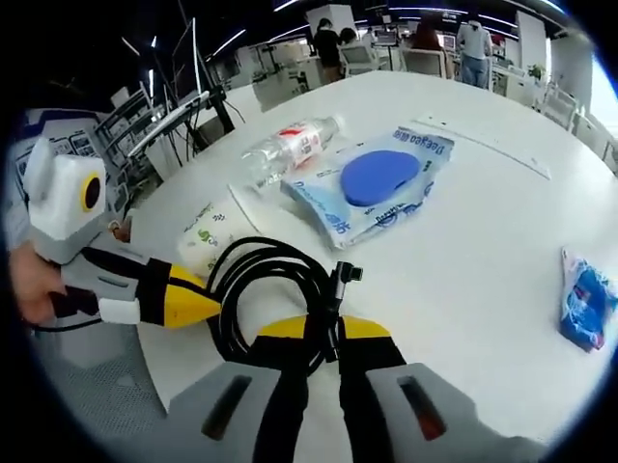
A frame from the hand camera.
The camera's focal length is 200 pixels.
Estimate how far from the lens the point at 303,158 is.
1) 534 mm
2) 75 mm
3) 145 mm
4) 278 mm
4
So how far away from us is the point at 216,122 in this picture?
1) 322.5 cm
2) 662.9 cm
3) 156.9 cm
3
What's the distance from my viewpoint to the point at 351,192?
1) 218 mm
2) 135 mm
1
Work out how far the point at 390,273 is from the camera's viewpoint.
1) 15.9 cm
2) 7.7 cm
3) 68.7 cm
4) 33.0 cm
1
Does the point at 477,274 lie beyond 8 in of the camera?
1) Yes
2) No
2
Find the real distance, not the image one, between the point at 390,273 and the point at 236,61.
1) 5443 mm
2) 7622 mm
1
